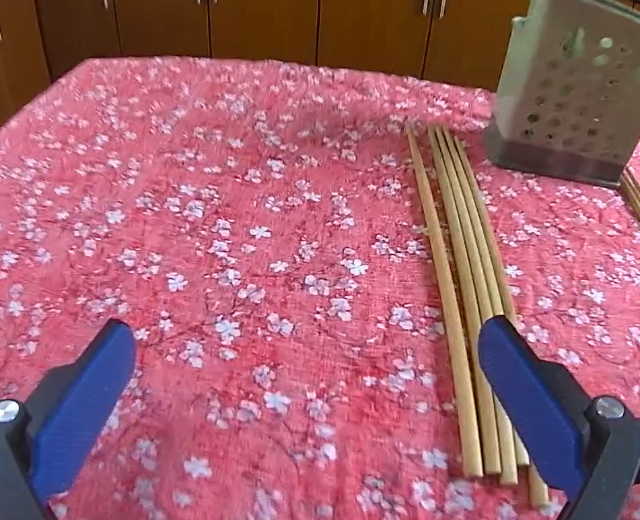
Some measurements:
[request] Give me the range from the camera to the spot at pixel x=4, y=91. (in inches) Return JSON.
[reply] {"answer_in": 42.1}
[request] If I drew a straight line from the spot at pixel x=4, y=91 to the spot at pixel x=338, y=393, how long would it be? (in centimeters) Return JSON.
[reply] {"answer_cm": 158.5}
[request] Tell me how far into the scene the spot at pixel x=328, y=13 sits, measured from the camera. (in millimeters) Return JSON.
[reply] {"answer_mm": 1136}
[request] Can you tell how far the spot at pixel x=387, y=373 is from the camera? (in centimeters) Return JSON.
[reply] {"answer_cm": 16.9}
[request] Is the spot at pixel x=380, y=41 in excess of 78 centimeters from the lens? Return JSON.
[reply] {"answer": true}
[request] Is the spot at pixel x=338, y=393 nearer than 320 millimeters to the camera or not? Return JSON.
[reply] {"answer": true}
